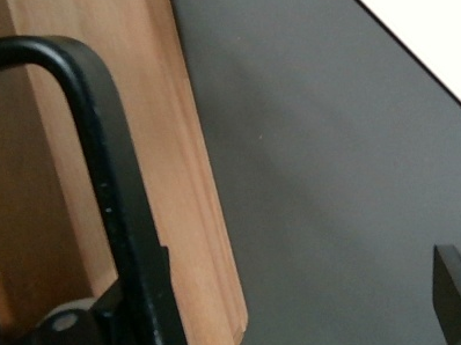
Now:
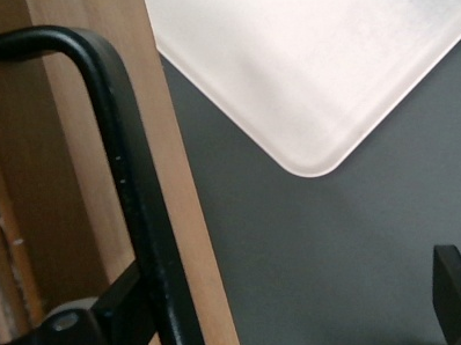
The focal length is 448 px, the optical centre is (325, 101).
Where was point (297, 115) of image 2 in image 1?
out of view
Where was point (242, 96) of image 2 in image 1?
[442, 49]
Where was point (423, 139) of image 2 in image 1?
out of view
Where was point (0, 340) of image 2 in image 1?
on the gripper
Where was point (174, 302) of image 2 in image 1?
on the gripper
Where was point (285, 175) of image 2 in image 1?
out of view
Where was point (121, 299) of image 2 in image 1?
on the gripper
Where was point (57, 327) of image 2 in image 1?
on the gripper
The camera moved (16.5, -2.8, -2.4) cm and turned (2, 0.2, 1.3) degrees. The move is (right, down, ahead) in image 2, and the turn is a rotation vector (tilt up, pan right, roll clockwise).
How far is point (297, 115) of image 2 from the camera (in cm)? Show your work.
Match in image 1: out of view, so can't triangulate
Estimated depth ≈ 38.7 cm
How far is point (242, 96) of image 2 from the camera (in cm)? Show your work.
Match in image 1: (442, 49)
Lens distortion: small
With the camera's turn undone = (442, 49) rotated by (-2, -0.2, -1.3) degrees = (439, 62)
Parallax in x = 439 − 242 = 197 px
Pixels from centre = 439 − 325 = 114 px
Depth = (focal length × move right − pixels from centre × move ahead) / parallax = (448 × 16.5 − 114 × (-2.4)) / 197 = (7392 − (-273.6)) / 197 = 7665.6 / 197 = 38.9 cm
